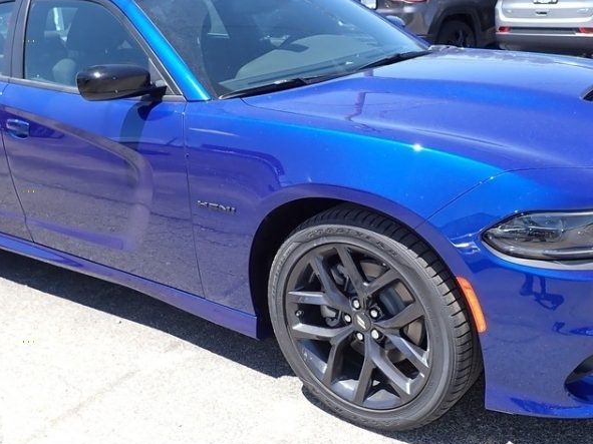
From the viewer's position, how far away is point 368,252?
2511 millimetres

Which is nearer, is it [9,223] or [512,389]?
[512,389]

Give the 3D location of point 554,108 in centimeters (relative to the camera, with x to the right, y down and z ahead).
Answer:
(88, -39, 262)

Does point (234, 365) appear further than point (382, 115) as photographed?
Yes

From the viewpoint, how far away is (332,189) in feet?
8.23

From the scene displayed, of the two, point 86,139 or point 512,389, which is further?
point 86,139

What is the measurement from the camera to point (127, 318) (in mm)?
3810

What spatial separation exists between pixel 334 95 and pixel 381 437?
1252mm

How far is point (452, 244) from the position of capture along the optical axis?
2.29 m

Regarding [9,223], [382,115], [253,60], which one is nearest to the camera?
[382,115]

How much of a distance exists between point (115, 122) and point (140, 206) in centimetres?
37

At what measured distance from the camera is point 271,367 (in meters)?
3.25

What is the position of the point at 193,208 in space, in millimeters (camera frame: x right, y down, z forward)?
(-398, -51, 2965)

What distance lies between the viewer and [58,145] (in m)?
3.43

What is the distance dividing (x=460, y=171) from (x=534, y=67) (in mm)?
1105

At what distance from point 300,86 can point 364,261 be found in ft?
2.76

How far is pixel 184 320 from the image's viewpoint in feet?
12.3

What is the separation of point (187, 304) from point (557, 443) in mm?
1508

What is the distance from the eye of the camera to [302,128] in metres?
2.64

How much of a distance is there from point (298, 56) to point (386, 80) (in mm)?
488

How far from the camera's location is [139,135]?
10.1ft

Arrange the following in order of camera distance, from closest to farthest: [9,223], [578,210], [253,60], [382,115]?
[578,210], [382,115], [253,60], [9,223]

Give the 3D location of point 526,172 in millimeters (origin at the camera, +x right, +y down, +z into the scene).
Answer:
(674, -144, 2246)
